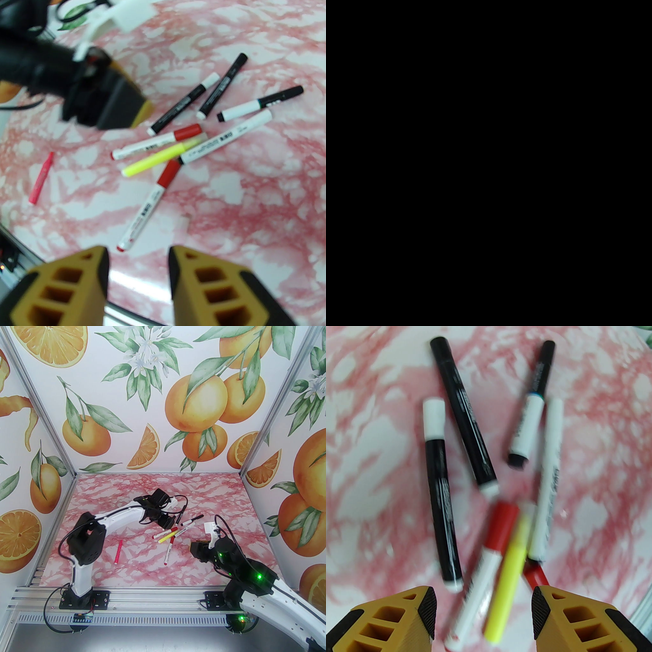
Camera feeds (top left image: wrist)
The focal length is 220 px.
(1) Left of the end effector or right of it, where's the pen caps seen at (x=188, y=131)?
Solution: Right
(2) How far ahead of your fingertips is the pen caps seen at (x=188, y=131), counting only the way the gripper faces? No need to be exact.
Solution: Approximately 216 millimeters
